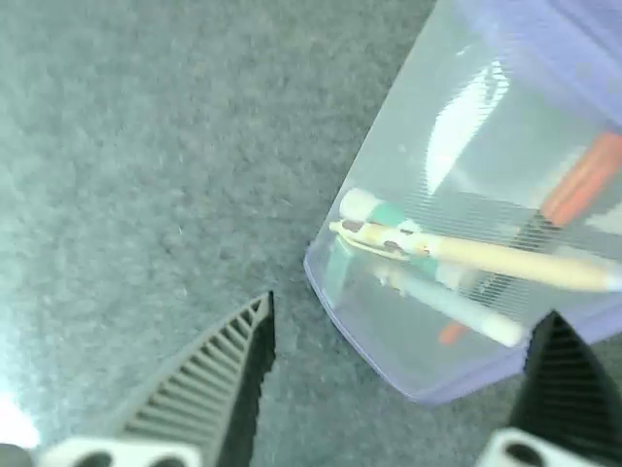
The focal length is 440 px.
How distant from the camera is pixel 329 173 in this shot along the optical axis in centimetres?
33.1

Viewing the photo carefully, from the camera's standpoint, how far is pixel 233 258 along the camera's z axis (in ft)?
0.987

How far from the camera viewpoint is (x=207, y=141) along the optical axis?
32.7 centimetres

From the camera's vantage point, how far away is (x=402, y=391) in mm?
279

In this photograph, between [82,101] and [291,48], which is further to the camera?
[291,48]

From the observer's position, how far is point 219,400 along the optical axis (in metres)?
0.080

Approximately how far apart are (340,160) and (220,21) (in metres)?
0.154

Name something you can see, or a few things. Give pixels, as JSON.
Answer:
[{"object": "orange pen", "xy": [583, 175]}, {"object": "cream pen", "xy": [486, 257]}]

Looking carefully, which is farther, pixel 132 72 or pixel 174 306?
pixel 132 72

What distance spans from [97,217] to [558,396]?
287 millimetres

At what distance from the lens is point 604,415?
8.8 cm

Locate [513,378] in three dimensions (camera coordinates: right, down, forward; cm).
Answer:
(13.8, 9.7, 29.8)

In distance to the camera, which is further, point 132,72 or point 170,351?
point 132,72

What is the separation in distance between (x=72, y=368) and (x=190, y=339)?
0.070 metres

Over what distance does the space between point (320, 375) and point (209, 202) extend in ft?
0.460

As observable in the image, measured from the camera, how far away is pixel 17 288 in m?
0.278

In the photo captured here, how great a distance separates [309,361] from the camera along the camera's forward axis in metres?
0.285

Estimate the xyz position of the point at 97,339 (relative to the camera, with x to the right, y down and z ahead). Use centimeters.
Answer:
(-13.1, 6.4, 27.4)
